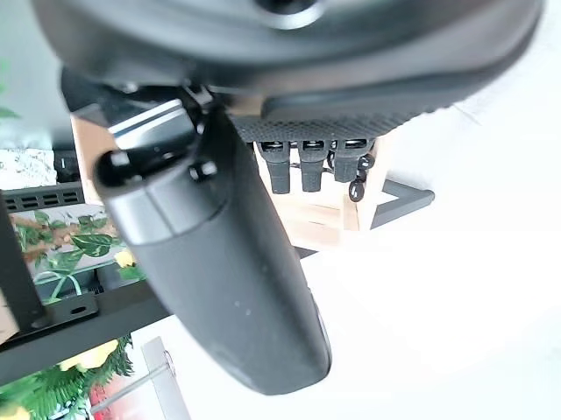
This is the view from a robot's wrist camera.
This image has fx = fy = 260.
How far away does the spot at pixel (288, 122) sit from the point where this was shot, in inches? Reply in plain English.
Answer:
The estimated depth of the spot at pixel (288, 122) from the camera is 2.9 in.
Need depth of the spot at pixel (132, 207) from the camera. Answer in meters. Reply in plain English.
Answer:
From the viewpoint of this photo, the spot at pixel (132, 207) is 0.053 m away.
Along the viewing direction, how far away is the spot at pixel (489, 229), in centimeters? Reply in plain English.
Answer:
The distance between the lens and the spot at pixel (489, 229) is 51.8 cm.
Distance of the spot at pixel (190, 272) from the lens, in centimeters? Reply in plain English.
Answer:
From where the picture was taken, the spot at pixel (190, 272) is about 6.3 cm away.
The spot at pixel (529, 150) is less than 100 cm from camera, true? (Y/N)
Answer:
Y
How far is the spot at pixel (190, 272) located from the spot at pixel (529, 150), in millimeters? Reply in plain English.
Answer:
distance from the spot at pixel (190, 272) to the spot at pixel (529, 150) is roughly 611 mm
